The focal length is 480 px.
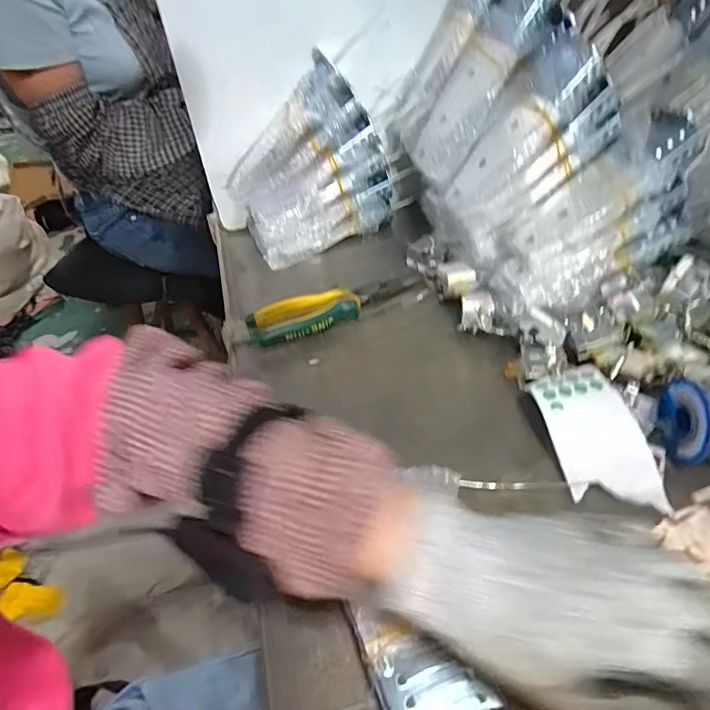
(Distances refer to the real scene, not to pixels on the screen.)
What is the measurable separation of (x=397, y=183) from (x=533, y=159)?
192 millimetres

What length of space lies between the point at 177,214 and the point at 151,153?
154 mm

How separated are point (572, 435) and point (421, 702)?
21.2 cm

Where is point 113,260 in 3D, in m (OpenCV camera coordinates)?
(-0.516, -0.202, 1.027)

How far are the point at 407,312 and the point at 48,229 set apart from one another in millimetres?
2136

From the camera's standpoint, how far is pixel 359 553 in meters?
0.23

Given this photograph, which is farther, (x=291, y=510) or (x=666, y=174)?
(x=666, y=174)

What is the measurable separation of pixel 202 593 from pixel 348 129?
985mm

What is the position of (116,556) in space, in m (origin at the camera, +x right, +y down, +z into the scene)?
(-0.512, 0.431, 1.030)

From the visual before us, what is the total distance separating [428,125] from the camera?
497mm

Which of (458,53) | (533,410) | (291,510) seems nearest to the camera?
(291,510)

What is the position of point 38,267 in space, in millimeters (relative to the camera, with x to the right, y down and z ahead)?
(-1193, -332, 1812)

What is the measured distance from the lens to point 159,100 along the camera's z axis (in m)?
0.81

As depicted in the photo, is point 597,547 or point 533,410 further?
point 533,410

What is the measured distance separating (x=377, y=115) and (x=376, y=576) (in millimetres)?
500

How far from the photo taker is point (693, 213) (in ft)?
1.37

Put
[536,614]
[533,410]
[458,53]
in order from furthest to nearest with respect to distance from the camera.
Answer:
1. [458,53]
2. [533,410]
3. [536,614]

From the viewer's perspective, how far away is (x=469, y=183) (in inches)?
17.83

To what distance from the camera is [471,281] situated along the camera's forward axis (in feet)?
1.60

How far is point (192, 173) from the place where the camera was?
919 mm

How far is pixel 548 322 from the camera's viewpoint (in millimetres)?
435

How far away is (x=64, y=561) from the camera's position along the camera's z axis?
101.3cm

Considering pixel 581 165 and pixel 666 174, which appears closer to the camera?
pixel 666 174
